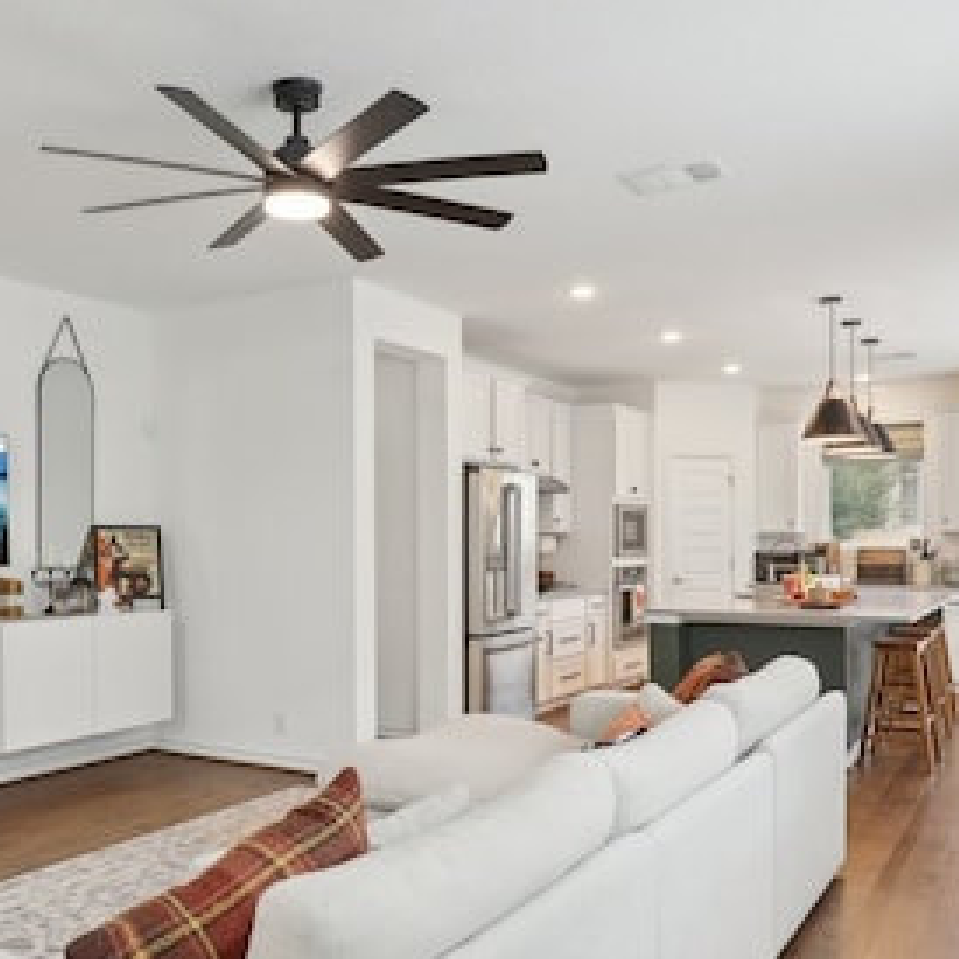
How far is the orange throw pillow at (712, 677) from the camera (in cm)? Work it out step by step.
Opposite edges: (672, 694), (742, 658)
True size ≈ 27.2 cm
Size in pixels = √((742 - 672)² + (694 - 658)²) = 79 px
Focal length ≈ 1090 px
Distance from the camera = focal length · true size / size in pixels = 1090 · 27.2 / 79 = 375.3 cm
